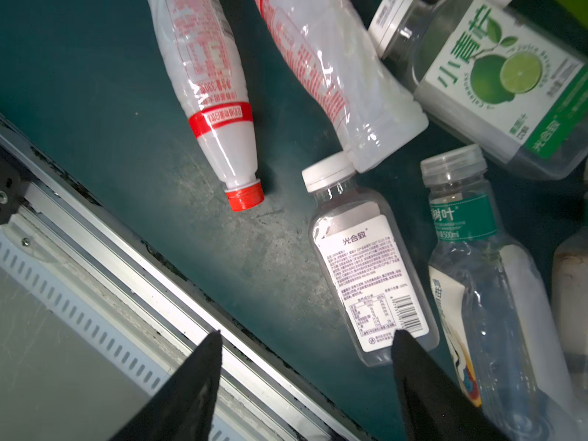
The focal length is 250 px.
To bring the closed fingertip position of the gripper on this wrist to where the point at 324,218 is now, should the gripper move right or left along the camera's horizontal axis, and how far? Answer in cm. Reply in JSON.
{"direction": "right", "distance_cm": 2.1}

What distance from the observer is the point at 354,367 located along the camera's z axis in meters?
0.252

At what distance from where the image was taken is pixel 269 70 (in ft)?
0.682

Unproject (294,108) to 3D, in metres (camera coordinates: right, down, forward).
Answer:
(0.001, -0.092, 0.211)

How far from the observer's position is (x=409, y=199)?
0.686ft

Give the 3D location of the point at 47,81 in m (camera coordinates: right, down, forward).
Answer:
(-0.247, -0.131, 0.249)

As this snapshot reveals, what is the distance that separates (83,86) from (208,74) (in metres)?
0.170

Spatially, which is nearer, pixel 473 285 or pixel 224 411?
pixel 473 285

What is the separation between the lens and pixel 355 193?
0.179 meters

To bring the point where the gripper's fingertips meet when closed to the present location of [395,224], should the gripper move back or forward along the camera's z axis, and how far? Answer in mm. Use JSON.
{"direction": "forward", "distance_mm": 78}

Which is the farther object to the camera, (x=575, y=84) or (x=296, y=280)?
(x=296, y=280)

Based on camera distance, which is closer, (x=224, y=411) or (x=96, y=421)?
(x=224, y=411)

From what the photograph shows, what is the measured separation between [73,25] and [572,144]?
0.413 metres

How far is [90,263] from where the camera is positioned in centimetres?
28.5

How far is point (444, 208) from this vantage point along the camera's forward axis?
0.172 meters

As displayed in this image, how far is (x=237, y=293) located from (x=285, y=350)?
7.4 cm

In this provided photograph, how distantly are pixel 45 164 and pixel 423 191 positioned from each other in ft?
1.244

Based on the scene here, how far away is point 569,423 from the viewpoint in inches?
6.46

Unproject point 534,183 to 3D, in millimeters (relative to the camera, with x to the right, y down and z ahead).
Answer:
(193, -28, 189)

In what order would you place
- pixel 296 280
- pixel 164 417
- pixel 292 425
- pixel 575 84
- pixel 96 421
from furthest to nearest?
1. pixel 96 421
2. pixel 292 425
3. pixel 296 280
4. pixel 575 84
5. pixel 164 417

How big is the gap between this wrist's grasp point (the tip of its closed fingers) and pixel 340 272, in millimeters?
97

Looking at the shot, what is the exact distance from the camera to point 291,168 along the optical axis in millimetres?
222

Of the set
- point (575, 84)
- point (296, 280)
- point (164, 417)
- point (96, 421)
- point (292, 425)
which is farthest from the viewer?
point (96, 421)

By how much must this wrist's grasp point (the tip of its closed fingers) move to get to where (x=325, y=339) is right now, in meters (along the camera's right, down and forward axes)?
(0.029, 0.065, 0.154)

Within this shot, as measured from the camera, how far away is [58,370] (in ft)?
1.051

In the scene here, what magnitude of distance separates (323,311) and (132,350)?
0.223 m

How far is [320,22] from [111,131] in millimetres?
225
